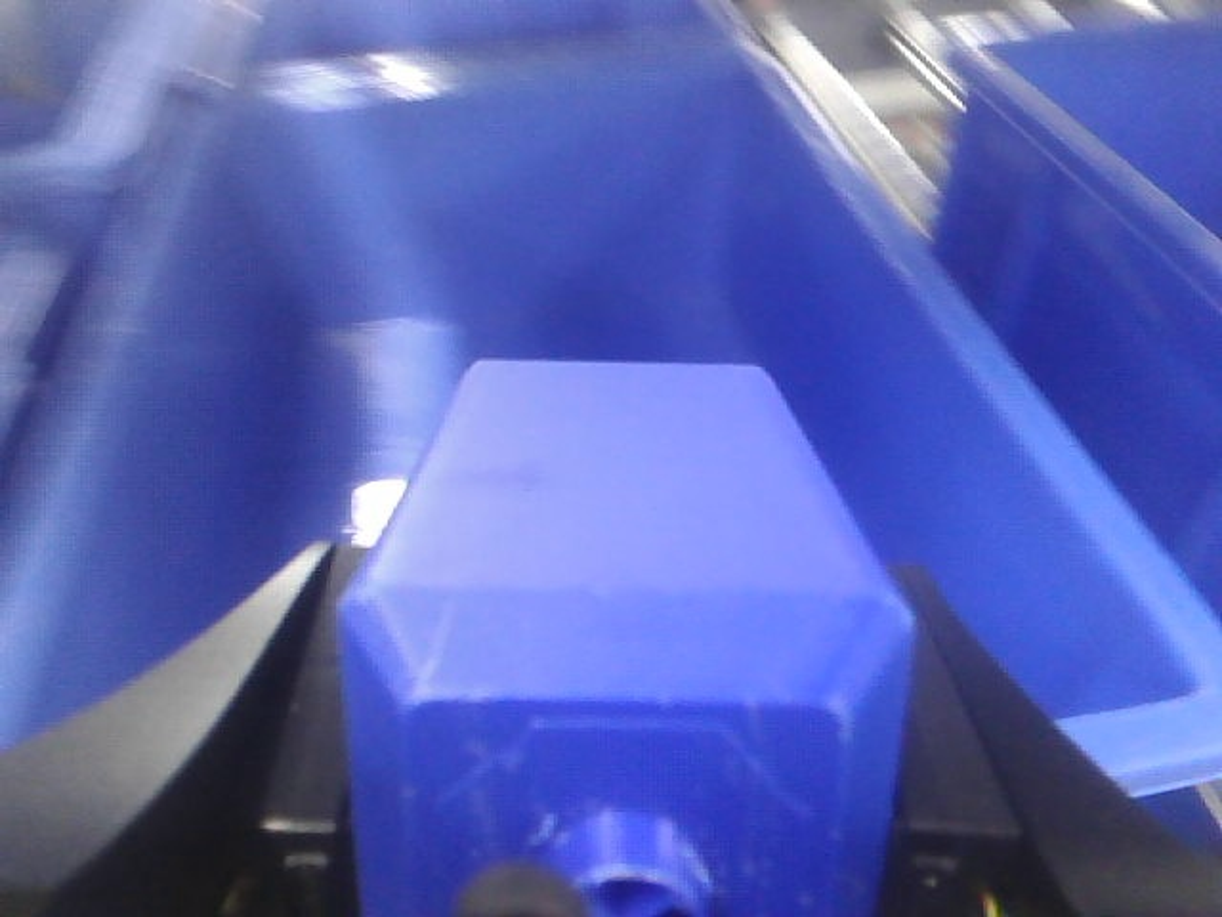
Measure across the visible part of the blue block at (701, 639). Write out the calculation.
Real size ≈ 4.3 cm
Endpoints: (344, 639), (907, 639)
Size in the image = 907 − 344 = 563 px
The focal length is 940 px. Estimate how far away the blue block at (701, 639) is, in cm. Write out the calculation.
Depth = focal length × real size / size in the image = 940 × 4.3 / 563 = 7.2 cm
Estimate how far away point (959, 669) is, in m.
0.09
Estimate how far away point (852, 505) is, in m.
0.47
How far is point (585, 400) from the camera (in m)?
0.12
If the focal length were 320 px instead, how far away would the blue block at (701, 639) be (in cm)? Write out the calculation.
Depth = focal length × real size / size in the image = 320 × 4.3 / 563 = 2.4 cm
